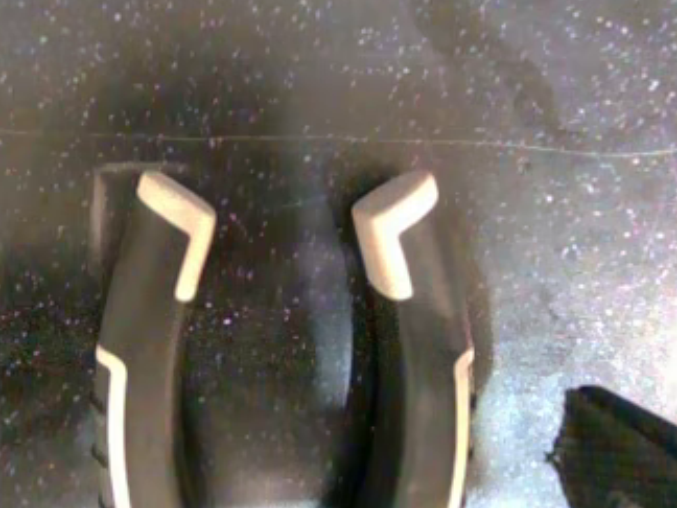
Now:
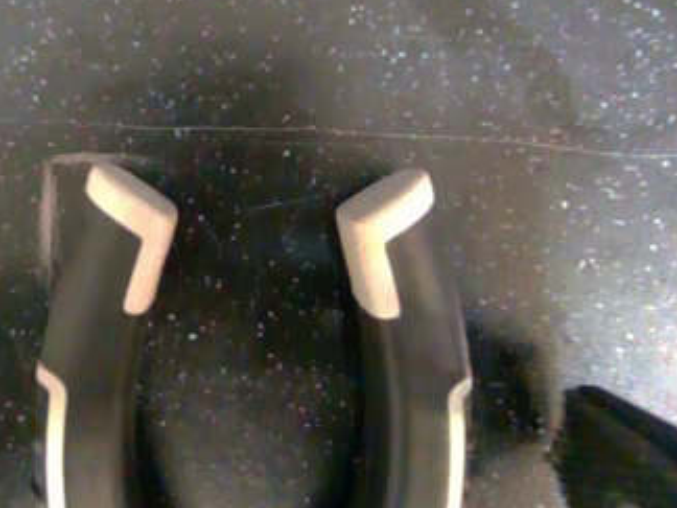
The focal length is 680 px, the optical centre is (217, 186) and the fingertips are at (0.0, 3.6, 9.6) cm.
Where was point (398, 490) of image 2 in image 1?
[410, 451]
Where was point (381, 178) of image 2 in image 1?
[390, 179]
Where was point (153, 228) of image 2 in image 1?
[199, 225]
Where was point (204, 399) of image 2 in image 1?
[237, 377]
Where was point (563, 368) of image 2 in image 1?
[551, 342]
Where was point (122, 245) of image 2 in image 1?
[172, 241]
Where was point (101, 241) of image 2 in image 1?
[153, 237]
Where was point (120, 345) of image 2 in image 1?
[170, 329]
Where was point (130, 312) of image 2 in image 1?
[180, 299]
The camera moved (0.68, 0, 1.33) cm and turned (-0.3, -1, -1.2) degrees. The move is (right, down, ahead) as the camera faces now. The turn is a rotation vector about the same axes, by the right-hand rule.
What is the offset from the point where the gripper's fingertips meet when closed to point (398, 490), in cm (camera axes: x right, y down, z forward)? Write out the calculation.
Match in image 1: (410, 451)
Lens distortion: small
Without the rotation = (410, 451) rotated by (0.3, 1, 1.2) degrees = (417, 452)
Disparity in y = 452 - 490 = -38 px
Pixels from centre = 452 - 186 = 266 px
Depth = (focal length * move down - pixels from centre * move ahead) / disparity = (680 * 0 - 266 * 1.33) / (-38) = (0 - 353.78) / (-38) = -353.78 / (-38) = 9.3 cm
Right of the camera = (x - centre x) * depth / focal length = (398 - 217) * 9.3 / 680 = 2.5 cm
Down from the camera = (y - centre y) * depth / focal length = (490 - 186) * 9.3 / 680 = 4.2 cm
Offset = (right, down, depth) - fingertips = (2.5, 4.2, 9.3) - (0.0, 3.6, 9.6) = (2.5, 0.6, -0.3) cm
Would closing now pinch that exact spot? maybe
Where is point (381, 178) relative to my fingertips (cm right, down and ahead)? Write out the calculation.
Match in image 1: (390, 179)
Lens distortion: small
Without the rotation = (390, 179) rotated by (0.3, 1, 1.2) degrees = (403, 179)
Disparity in x = 403 - 381 = 22 px
Pixels from centre = 403 - 217 = 186 px
Depth = (focal length * move right - pixels from centre * move ahead) / disparity = (680 * 0.68 - 186 * 1.33) / 22 = (462.4 - 247.38) / 22 = 215.02 / 22 = 9.8 cm
Right of the camera = (x - centre x) * depth / focal length = (381 - 217) * 9.8 / 680 = 2.4 cm
Down from the camera = (y - centre y) * depth / focal length = (178 - 186) * 9.8 / 680 = -0.1 cm
Offset = (right, down, depth) - fingertips = (2.4, -0.1, 9.8) - (0.0, 3.6, 9.6) = (2.4, -3.7, 0.2) cm
Would closing now pinch that exact spot? no
